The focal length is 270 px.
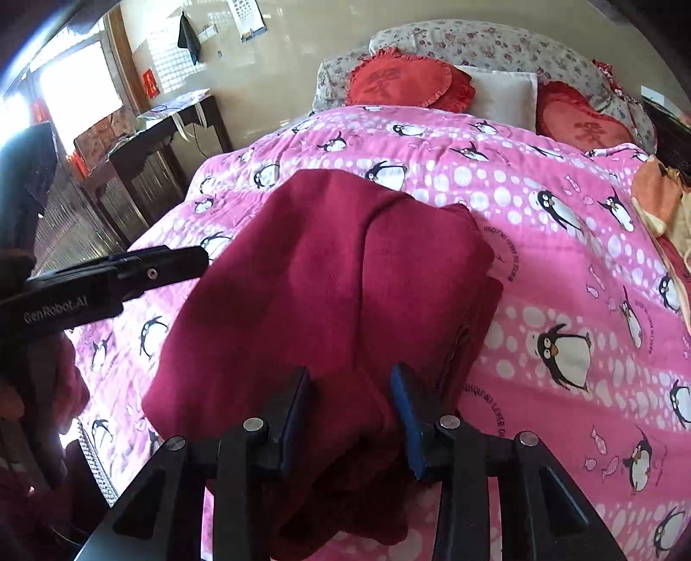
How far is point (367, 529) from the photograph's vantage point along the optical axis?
0.328 ft

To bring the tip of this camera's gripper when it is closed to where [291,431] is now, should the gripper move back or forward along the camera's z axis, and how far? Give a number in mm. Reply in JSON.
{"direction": "back", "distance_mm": 52}

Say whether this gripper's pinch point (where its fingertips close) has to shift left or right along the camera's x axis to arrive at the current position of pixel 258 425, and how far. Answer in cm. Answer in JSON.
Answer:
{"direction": "left", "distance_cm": 2.9}

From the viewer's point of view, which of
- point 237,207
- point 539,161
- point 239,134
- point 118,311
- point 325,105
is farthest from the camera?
point 239,134

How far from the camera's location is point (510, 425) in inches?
5.02

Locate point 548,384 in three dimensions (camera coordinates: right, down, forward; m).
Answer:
(0.133, 0.052, 0.135)

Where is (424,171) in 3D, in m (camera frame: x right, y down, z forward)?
(0.082, -0.145, 0.251)

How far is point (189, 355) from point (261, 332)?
4.8 cm

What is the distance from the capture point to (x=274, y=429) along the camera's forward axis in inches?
3.02

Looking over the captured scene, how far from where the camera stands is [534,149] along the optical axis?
223mm

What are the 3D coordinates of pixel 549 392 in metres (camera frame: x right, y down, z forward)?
(0.133, 0.057, 0.132)

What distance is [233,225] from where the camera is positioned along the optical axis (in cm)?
32.0

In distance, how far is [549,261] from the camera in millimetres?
171

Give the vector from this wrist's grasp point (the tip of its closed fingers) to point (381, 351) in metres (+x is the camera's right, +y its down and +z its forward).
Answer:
(0.015, -0.016, -0.007)

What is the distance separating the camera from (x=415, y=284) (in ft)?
0.42

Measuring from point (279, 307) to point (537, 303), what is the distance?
0.18 m

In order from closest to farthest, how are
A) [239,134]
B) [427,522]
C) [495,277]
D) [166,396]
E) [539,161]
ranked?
[427,522], [166,396], [495,277], [539,161], [239,134]

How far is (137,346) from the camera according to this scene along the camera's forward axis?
0.767 ft

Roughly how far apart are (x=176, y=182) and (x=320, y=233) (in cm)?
255.1

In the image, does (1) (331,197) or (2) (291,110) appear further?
(2) (291,110)

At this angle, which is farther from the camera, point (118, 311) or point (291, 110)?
point (291, 110)

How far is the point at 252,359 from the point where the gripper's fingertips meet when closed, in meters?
0.06

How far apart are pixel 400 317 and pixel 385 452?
0.06m

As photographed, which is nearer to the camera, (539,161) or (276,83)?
(539,161)

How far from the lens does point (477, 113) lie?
498 millimetres

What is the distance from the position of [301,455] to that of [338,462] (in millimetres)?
19
